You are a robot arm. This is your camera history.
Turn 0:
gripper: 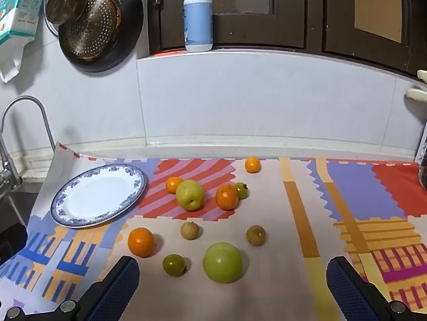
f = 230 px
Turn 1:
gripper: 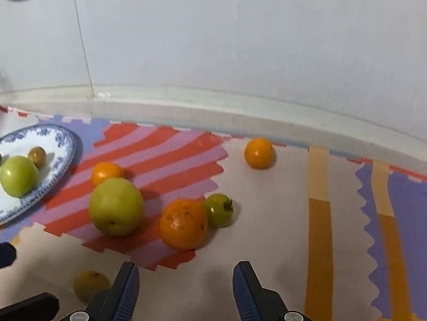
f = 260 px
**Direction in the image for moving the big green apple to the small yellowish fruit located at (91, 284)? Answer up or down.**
down

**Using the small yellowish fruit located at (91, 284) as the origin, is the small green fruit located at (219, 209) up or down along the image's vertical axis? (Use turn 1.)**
up

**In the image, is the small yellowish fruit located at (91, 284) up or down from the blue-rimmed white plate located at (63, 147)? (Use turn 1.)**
down

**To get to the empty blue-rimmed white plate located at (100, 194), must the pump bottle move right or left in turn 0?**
left

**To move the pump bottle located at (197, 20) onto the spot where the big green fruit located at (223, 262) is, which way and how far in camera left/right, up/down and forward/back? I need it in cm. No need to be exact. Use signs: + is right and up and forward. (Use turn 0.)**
6, -42, -11

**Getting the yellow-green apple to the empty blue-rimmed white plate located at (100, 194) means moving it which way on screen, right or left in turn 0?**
left

